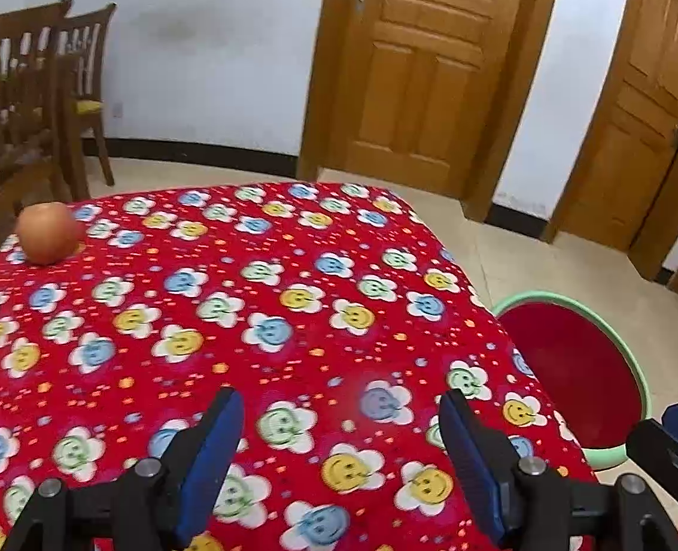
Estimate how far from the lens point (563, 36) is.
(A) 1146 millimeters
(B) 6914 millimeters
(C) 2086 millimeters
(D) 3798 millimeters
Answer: (A) 1146 millimeters
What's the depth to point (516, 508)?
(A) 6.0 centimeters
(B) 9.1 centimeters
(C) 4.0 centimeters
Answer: (A) 6.0 centimeters
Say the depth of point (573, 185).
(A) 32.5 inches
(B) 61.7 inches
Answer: (B) 61.7 inches
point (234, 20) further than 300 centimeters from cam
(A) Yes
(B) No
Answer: (B) No
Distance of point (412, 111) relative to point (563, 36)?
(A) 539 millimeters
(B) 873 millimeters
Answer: (B) 873 millimeters
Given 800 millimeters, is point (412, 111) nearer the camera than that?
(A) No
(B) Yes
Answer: (A) No
